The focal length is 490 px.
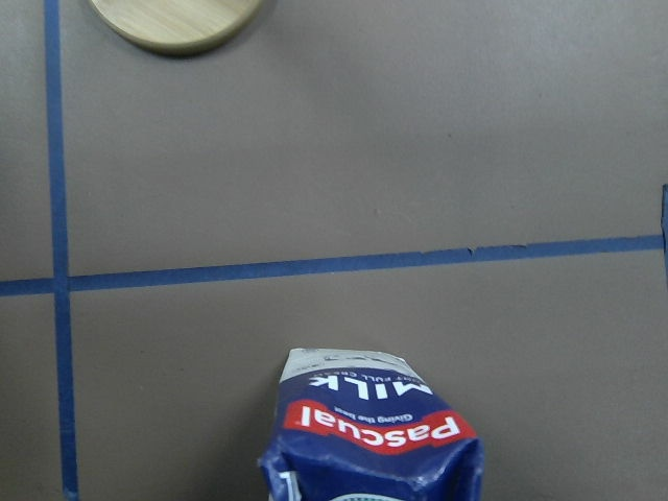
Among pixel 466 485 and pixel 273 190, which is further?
pixel 273 190

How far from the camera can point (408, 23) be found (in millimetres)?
328

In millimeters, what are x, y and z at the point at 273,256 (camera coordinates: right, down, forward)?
(-39, 2, 315)

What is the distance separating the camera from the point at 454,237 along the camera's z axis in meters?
0.32

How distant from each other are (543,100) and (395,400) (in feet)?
0.82

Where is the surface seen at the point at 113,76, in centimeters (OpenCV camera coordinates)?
(-14.6, -11.6, 31.9)

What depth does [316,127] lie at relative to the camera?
321 millimetres

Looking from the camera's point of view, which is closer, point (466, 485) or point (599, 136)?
point (466, 485)

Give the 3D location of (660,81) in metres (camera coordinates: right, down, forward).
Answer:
(0.223, -0.117, 0.330)

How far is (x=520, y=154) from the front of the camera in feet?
1.06

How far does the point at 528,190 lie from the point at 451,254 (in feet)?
0.22

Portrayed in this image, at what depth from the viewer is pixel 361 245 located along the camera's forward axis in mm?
318

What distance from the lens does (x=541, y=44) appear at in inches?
12.96

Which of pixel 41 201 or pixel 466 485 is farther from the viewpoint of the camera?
pixel 41 201

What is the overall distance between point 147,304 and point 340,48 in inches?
8.30

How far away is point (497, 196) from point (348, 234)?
0.336 feet

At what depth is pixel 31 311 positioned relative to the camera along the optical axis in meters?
0.31

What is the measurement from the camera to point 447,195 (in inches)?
12.65

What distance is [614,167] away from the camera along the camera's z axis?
32.6 centimetres

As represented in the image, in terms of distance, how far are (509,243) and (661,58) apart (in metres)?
0.17

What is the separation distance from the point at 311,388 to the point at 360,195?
0.556 feet
